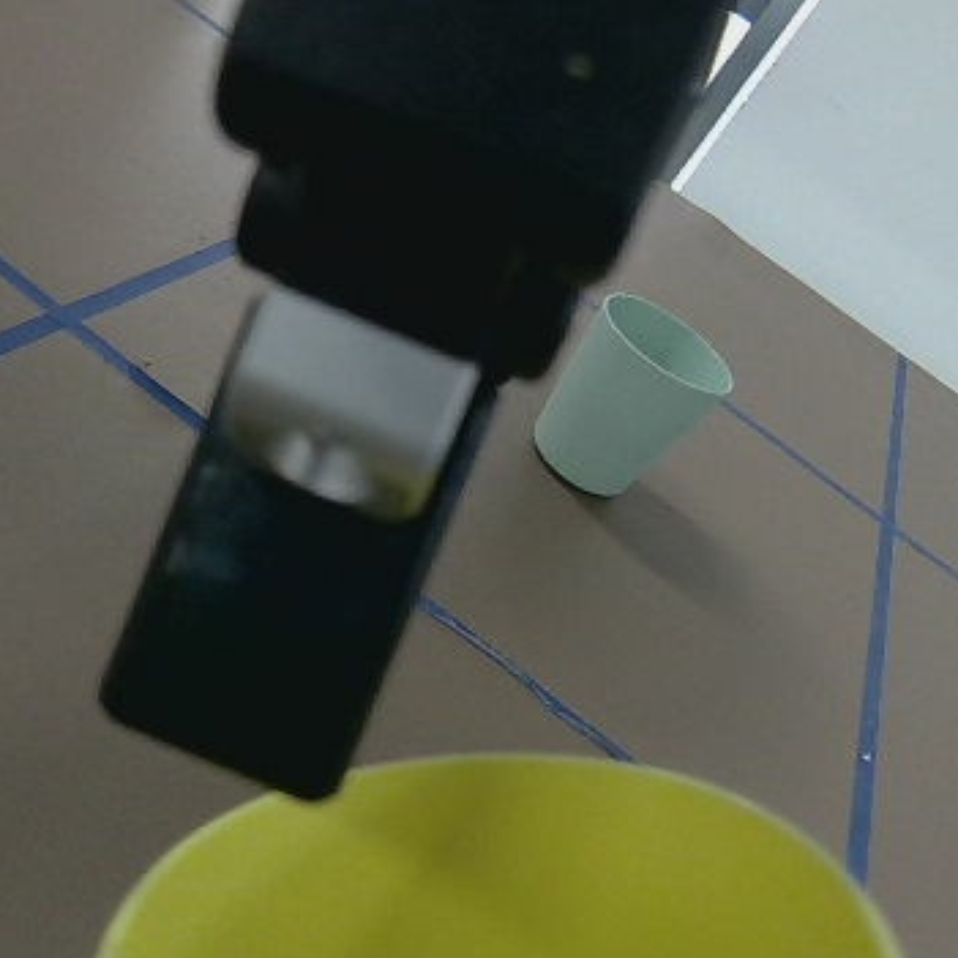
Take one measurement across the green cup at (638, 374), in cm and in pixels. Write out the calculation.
Actual size ≈ 10.5 cm
Edges: (549, 464), (688, 325)
Size in the image = sqrt((688 - 549)^2 + (464 - 325)^2) = 197 px
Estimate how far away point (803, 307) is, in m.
1.126
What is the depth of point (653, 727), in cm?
52.9
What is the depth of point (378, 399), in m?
0.092
